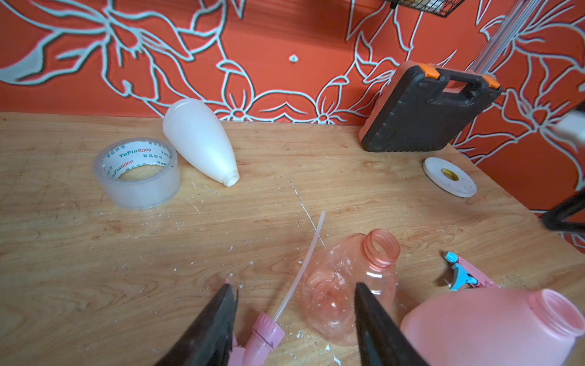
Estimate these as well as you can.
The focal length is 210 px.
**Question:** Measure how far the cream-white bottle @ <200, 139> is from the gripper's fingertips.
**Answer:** About 0.250 m from the cream-white bottle @ <200, 139>.

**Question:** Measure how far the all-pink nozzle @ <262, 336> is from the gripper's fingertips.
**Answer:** About 0.130 m from the all-pink nozzle @ <262, 336>.

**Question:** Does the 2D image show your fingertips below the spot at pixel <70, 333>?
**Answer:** No.

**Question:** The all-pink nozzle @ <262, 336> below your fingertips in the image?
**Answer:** Yes.

